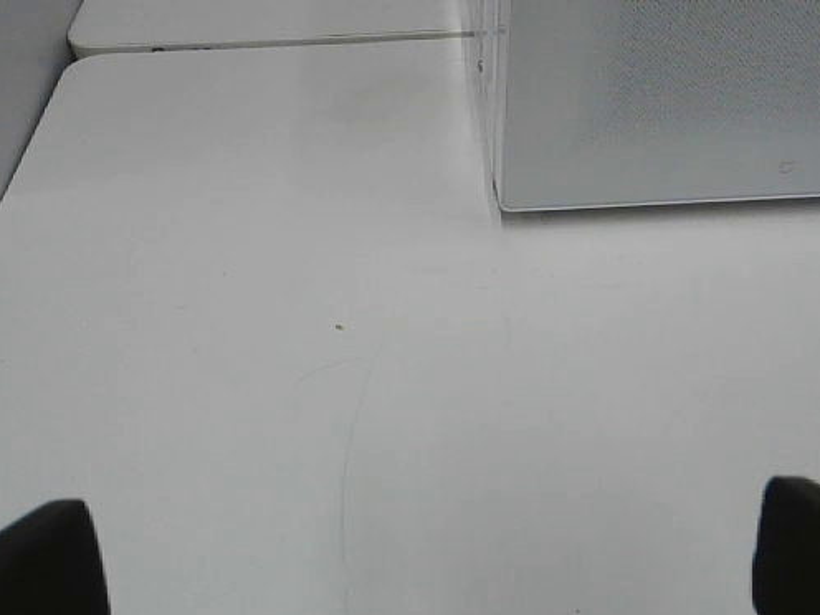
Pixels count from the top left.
In the gripper's own frame, what is the left/right and up/down move toward the microwave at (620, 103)?
[a] 11.7 centimetres left / 4.3 centimetres up
[b] 11.7 centimetres right / 4.3 centimetres down
[c] 11.7 centimetres right / 4.3 centimetres up
[d] 11.7 centimetres left / 4.3 centimetres down
-> [c]
how far in front of the tool tip is the microwave, along the approach
[a] 10.7 centimetres
[b] 76.9 centimetres
[c] 20.7 centimetres
[d] 39.9 centimetres
-> [d]
